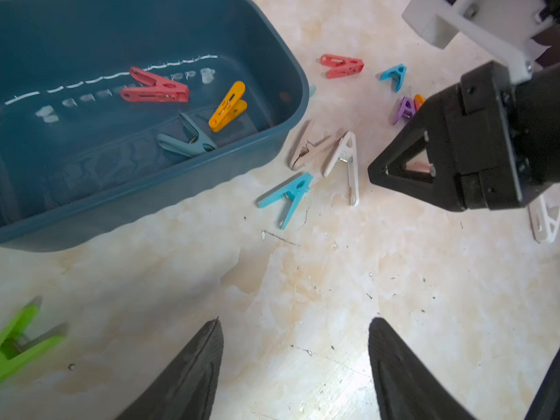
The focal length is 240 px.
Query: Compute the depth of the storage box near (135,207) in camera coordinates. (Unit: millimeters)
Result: Depth: 163 mm.
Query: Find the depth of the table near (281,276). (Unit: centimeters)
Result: Roughly 19.6 cm.
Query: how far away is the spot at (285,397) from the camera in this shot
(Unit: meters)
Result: 0.168 m or so.
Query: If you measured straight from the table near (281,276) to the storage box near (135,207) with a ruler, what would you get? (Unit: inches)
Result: The distance is about 4.6 in.
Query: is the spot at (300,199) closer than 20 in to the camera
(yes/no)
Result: yes
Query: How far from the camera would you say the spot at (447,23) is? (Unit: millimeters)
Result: Approximately 139 mm.
